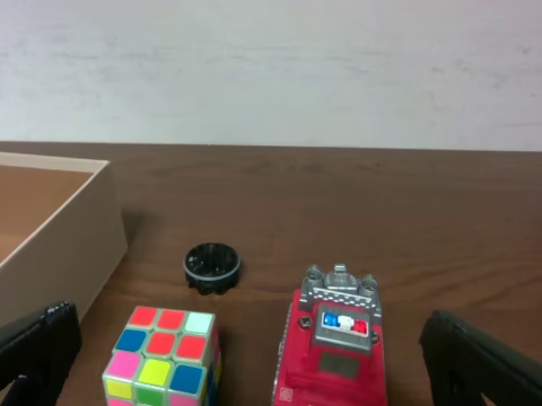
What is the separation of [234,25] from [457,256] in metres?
0.42

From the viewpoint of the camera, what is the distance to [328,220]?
440 mm

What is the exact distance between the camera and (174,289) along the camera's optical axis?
330mm

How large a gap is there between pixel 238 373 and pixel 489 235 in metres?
0.34

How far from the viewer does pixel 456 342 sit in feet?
0.27

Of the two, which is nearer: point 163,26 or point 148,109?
point 163,26

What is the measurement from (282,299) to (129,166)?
0.33 metres

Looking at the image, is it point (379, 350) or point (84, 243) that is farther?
point (84, 243)

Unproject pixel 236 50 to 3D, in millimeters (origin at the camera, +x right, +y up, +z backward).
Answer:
(-52, 228, -540)

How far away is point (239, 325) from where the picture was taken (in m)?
0.30

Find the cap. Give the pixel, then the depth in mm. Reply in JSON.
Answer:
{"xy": [213, 265], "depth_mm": 337}

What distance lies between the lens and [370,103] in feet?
1.96

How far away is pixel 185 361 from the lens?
206mm

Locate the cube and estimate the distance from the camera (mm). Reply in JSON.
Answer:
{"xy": [160, 355], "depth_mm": 208}

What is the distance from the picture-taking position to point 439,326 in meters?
0.09

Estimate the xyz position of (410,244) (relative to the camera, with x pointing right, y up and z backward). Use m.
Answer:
(0.152, -0.045, -0.410)

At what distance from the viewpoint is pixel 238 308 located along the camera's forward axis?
0.32 meters

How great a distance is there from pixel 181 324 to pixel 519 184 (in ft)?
1.76

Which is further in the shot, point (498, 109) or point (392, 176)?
point (498, 109)
